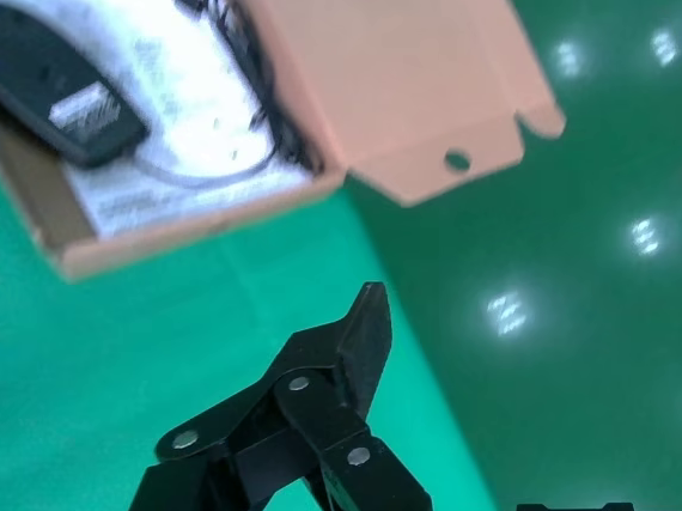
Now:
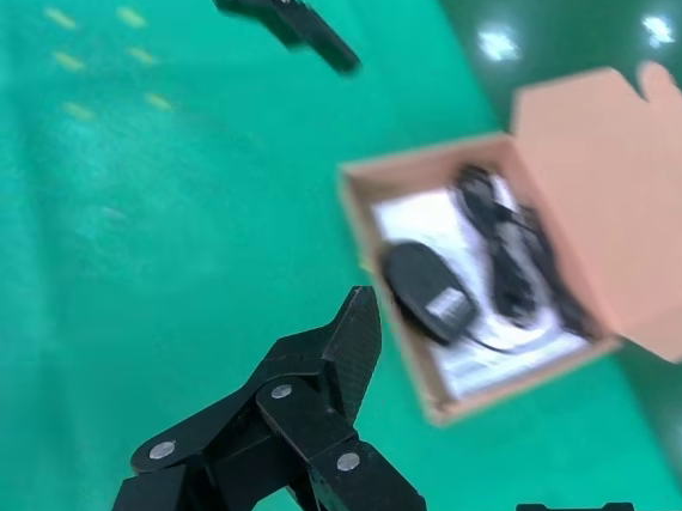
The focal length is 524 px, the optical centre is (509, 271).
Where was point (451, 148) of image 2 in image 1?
out of view
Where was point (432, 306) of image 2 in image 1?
[54, 111]
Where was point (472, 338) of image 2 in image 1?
[136, 163]
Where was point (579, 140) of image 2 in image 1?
out of view
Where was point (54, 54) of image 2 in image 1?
out of view
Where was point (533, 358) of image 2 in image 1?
[231, 195]
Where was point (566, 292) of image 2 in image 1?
[283, 111]
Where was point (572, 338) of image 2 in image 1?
[292, 171]
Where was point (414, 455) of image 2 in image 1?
[29, 320]
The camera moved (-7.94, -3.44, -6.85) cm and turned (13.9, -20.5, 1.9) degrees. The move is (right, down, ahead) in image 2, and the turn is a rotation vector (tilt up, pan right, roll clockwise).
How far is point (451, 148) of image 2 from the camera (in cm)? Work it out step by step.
Same point in image 1: out of view, so can't triangulate
Depth by eye: about 54.0 cm
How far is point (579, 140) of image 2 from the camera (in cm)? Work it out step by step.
Same point in image 1: out of view, so can't triangulate
Depth by eye: about 59.0 cm
